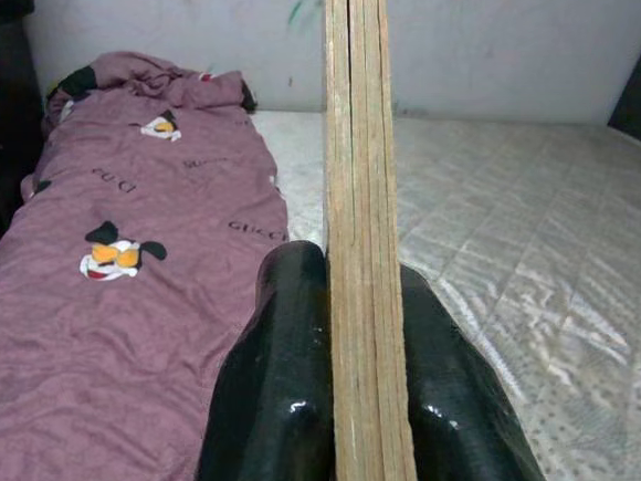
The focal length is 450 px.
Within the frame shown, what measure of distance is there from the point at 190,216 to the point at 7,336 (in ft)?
1.059

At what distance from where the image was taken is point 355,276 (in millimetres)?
63

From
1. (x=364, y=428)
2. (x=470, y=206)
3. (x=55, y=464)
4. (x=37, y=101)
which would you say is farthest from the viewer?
(x=37, y=101)

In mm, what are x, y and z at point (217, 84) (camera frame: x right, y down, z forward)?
(-274, -412, 1177)

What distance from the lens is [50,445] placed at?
401mm

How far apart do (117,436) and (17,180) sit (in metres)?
0.864

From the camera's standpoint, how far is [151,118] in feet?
3.298

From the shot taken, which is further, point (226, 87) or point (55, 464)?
point (226, 87)

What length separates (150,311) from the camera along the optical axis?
0.553 meters

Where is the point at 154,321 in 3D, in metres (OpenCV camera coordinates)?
(-0.203, 0.099, 0.540)

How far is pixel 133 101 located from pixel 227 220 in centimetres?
52.9

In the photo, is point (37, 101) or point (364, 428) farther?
point (37, 101)

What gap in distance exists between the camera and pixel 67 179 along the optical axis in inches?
31.12

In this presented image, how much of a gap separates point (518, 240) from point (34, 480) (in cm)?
81.1

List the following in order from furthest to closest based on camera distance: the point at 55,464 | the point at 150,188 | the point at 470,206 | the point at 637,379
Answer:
the point at 470,206 > the point at 150,188 > the point at 637,379 > the point at 55,464

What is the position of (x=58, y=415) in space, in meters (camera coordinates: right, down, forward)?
(-0.255, 0.170, 0.424)

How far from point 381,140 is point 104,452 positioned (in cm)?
44.2

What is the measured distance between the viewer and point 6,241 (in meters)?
0.659

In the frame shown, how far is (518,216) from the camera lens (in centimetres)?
94.3

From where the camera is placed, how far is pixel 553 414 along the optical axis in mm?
522

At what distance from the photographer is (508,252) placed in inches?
32.03

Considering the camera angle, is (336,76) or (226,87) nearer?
(336,76)

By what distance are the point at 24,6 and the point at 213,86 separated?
0.434 meters
